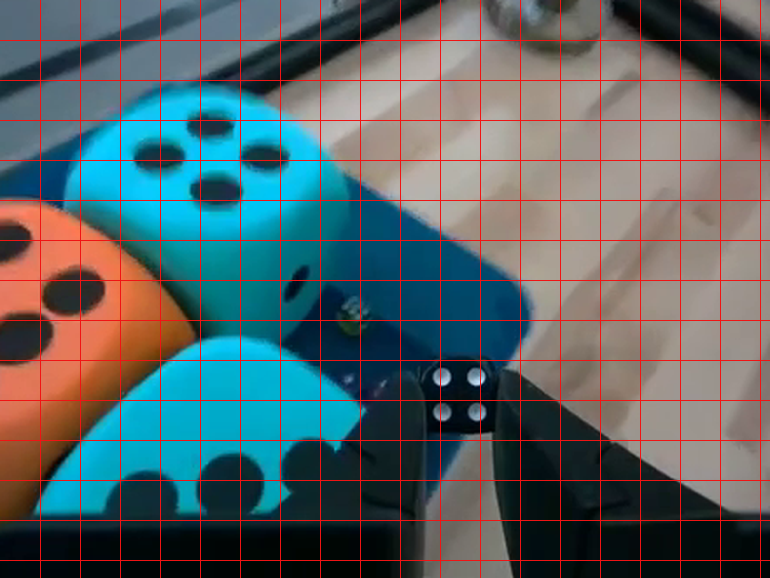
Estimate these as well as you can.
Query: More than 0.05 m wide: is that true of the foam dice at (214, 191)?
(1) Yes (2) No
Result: (1)
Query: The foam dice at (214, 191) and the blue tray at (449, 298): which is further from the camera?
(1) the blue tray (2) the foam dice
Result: (1)
